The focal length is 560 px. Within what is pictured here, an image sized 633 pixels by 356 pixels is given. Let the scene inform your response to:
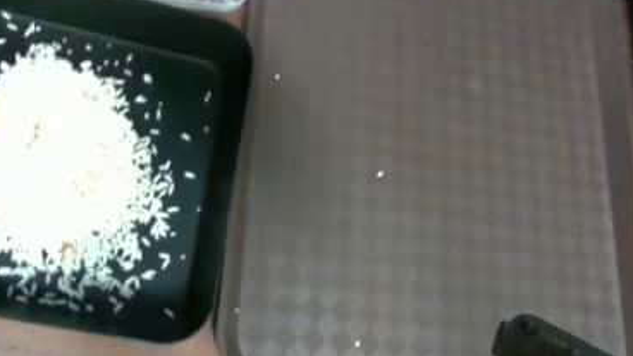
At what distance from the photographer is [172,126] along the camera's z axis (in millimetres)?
340

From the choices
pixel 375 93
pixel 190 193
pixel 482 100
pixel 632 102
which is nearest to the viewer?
pixel 190 193

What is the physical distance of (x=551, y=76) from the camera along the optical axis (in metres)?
0.45

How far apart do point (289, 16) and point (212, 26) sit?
76mm

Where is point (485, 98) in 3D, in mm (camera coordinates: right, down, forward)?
(121, -58, 428)

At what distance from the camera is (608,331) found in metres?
0.42

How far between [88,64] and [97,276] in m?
0.13

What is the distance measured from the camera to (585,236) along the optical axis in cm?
43.0

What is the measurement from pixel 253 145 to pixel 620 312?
0.28 metres

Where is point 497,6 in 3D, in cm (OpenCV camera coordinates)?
(13.8, -13.4, 45.3)

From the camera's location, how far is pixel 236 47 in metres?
0.33

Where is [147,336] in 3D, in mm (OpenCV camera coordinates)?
(-94, 87, 302)

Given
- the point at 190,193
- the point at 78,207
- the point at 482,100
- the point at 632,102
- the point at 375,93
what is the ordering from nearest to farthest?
the point at 78,207 → the point at 190,193 → the point at 375,93 → the point at 482,100 → the point at 632,102

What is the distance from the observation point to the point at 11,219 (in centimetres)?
29.3

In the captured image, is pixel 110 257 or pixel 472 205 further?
pixel 472 205

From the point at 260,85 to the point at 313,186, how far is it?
0.247 feet

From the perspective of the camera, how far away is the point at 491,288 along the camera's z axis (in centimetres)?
39.4

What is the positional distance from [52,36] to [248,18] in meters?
0.13

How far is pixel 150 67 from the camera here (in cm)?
34.2

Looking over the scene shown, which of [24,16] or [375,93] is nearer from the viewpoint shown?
[24,16]

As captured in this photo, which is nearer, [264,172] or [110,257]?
[110,257]

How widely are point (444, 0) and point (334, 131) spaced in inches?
5.73

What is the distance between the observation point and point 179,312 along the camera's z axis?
1.043 ft
